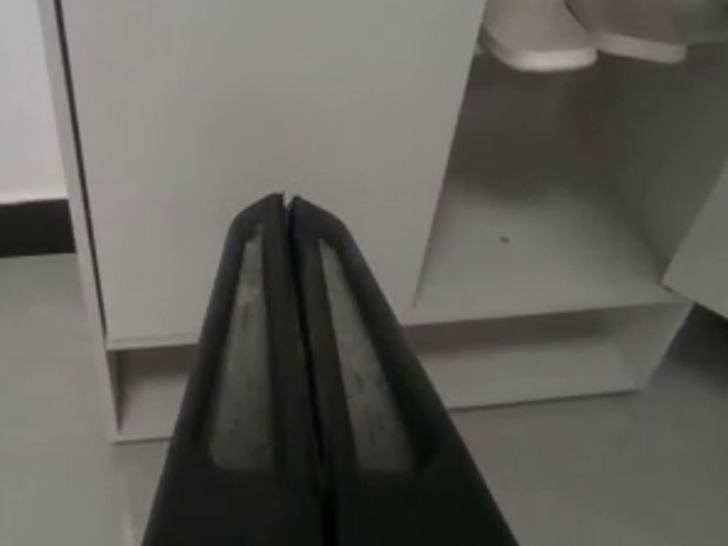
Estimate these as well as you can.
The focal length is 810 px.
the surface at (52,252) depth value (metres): 0.968
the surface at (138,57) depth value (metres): 0.488
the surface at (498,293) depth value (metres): 0.812
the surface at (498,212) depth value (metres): 0.887
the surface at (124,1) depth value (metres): 0.459
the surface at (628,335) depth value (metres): 0.936
